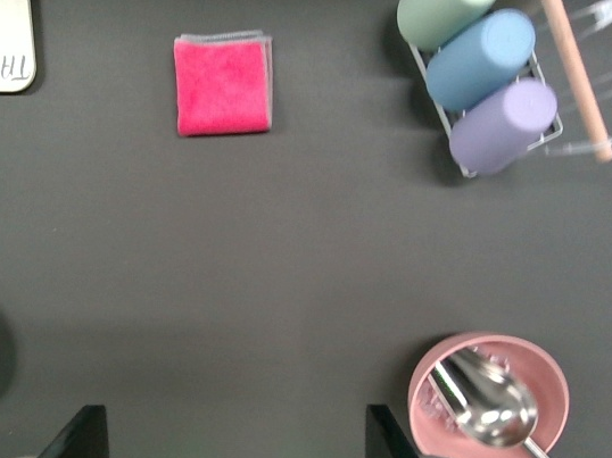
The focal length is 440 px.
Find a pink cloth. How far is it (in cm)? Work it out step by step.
Location: (222, 69)
Opposite edges: (222, 34), (226, 133)
Apparent size = sqrt((226 - 222)^2 + (133 - 34)^2) = 99 px
Physical size ≈ 12.3 cm
Depth = focal length * physical size / apparent size = 440 * 12.3 / 99 = 54.7 cm
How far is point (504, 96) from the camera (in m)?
0.42
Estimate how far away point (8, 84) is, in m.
0.58
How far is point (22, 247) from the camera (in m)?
0.63
